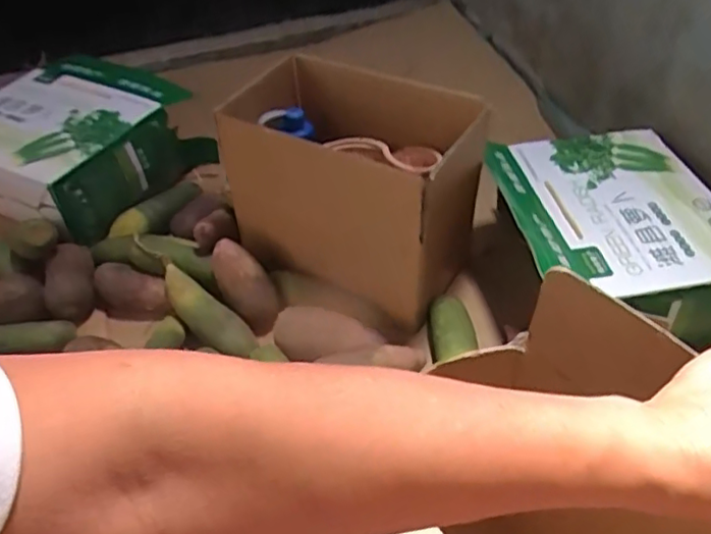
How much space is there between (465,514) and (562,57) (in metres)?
1.30

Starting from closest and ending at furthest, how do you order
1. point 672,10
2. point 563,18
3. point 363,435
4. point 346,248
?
1. point 363,435
2. point 346,248
3. point 672,10
4. point 563,18

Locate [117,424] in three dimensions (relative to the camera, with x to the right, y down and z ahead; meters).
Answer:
(-0.076, 0.050, 0.201)

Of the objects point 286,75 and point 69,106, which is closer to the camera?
point 286,75

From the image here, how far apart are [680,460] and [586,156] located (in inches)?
32.51

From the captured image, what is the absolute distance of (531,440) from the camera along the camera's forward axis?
0.820 ft

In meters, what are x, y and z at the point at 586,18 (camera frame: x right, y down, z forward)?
(0.454, -0.488, 1.237)

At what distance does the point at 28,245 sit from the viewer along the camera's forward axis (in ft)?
3.09

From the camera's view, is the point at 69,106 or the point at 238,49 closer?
the point at 69,106

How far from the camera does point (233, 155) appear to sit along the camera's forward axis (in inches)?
35.76

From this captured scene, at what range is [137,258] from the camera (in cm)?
94.7

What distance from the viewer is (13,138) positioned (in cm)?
104.0

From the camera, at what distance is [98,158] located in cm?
103.1

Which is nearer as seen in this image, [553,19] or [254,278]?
[254,278]

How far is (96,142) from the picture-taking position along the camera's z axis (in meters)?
1.05

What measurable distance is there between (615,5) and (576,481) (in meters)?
1.12

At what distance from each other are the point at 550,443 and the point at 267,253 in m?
0.78

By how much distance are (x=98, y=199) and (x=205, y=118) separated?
10.04 inches

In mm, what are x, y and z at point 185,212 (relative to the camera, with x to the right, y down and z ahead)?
(-290, -93, 1074)

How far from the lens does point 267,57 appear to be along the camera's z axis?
153.1cm

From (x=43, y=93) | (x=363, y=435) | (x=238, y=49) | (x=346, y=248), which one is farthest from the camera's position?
(x=238, y=49)

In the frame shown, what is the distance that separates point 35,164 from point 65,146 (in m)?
0.06

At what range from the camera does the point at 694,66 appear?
39.68 inches
